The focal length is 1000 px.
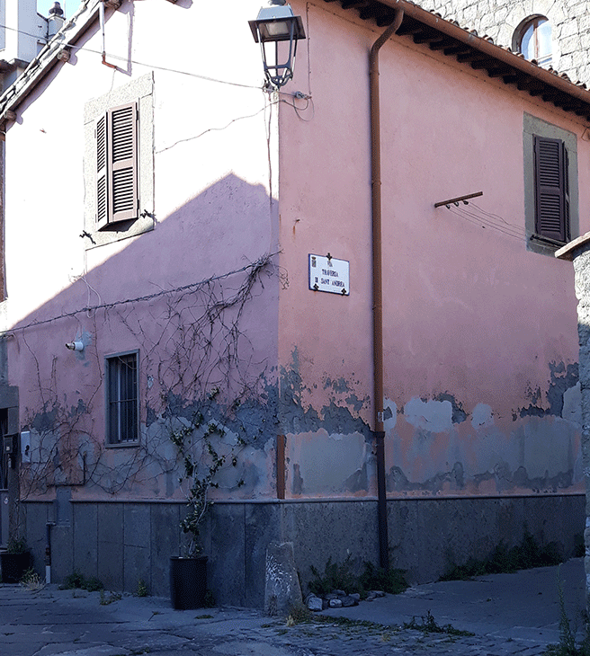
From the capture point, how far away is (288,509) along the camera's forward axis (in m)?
8.78

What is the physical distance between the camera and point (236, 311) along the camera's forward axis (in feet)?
30.6

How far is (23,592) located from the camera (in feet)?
34.9

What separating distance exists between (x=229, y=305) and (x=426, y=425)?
2516 mm

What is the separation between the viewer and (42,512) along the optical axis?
38.3 feet

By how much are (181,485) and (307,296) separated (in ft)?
7.38

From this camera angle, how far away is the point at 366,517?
9.51 meters

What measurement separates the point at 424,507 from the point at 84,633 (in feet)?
12.3

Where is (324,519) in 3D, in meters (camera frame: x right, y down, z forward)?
(0.26, 1.73, 9.07)

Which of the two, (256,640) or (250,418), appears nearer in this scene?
(256,640)

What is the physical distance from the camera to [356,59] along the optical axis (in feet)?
33.3

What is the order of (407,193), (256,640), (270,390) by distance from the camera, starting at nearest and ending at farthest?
1. (256,640)
2. (270,390)
3. (407,193)

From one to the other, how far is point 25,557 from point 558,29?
460 inches

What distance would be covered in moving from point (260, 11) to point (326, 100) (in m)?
1.55

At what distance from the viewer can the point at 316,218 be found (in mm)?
9445

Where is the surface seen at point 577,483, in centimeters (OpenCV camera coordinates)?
(347, 192, 1255)

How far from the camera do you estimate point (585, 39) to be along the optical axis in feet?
53.0

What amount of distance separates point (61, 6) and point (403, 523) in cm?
1291

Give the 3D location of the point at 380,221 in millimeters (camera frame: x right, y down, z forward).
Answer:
(853, -1063, 10047)

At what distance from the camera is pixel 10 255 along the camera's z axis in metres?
12.8

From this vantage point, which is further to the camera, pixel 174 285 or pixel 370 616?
pixel 174 285

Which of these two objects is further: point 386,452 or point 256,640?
point 386,452

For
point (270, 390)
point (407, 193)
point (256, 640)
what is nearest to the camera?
point (256, 640)
